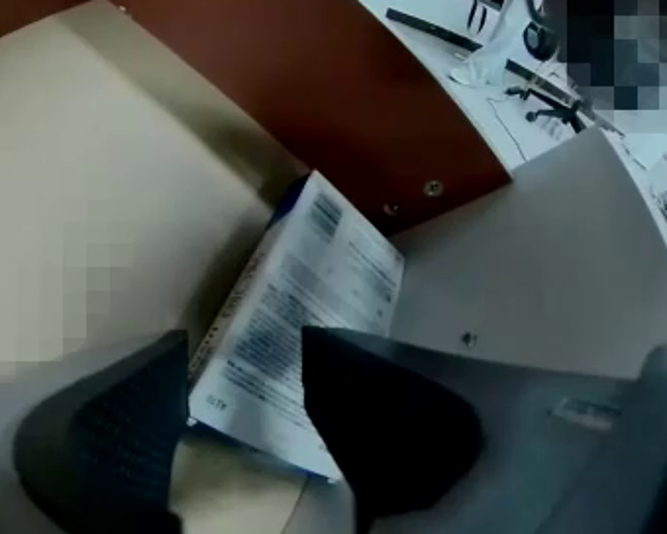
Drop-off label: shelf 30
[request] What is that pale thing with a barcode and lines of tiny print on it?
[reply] It is a small printed carton, like a product package.
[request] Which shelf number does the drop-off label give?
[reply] Shelf 30
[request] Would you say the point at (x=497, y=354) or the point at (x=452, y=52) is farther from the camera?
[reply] The point at (x=452, y=52)
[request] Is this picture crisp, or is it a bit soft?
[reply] A bit soft and blurry
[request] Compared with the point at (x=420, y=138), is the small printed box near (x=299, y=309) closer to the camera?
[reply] Yes
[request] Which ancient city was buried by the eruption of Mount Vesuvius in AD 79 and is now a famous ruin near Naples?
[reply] Pompeii
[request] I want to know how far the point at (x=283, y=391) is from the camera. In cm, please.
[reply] 14.0 centimeters
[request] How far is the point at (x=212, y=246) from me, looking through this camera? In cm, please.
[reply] 13.9 centimeters
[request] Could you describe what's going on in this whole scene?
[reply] Two dark gripper fingers reach toward a printed carton with a barcode, which leans between cream, reddish-brown and pale grey panels. Some screws are visible on the panels. A bright, cluttered area with dark objects shows in the upper right corner.
